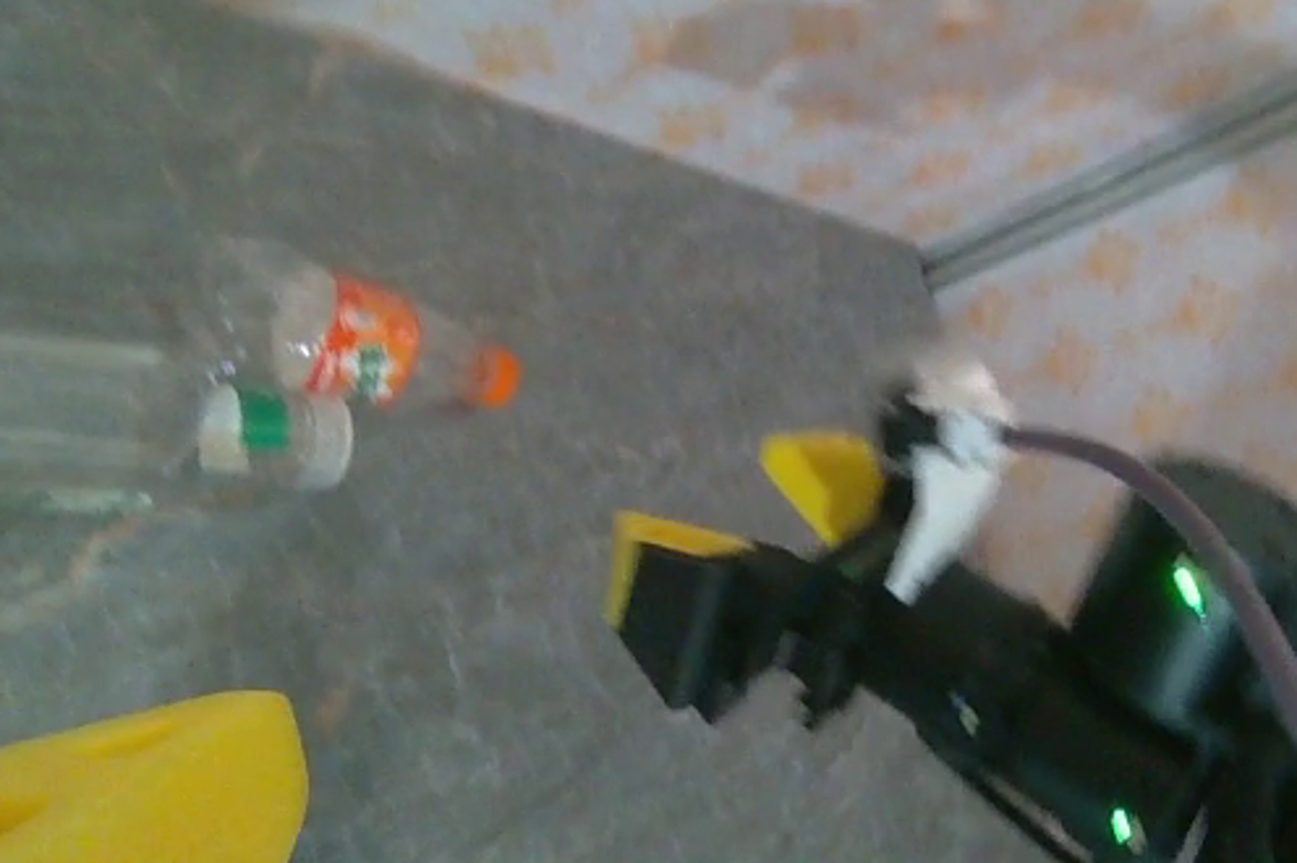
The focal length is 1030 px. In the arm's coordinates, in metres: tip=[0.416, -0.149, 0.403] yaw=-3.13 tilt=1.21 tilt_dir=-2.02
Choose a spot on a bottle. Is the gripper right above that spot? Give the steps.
Bottle: at (325, 333)
Where the gripper would land: left of the picture
Offset right in the picture ≈ 0.071 m
Offset up in the picture ≈ 0.209 m
Picture right, in the arm's axes = (cos(yaw), sin(yaw)) = (cos(-3.13), sin(-3.13)) = (-1.000, -0.012)
Picture up, in the arm's axes = (-sin(yaw), cos(yaw)) = (0.012, -1.000)
Move = offset right × picture right + offset up × picture up = 0.071 × (-1.000, -0.012) + 0.209 × (0.012, -1.000) = (-0.068, -0.210) m
Target = tip + move = (0.416, -0.149) + (-0.068, -0.210) = (0.348, -0.359) m
Distance to move = √((-0.068)² + (-0.210)²) = 0.221 m
Lined up (within 0.02 m)? 0.221 ≥ 0.02, so no
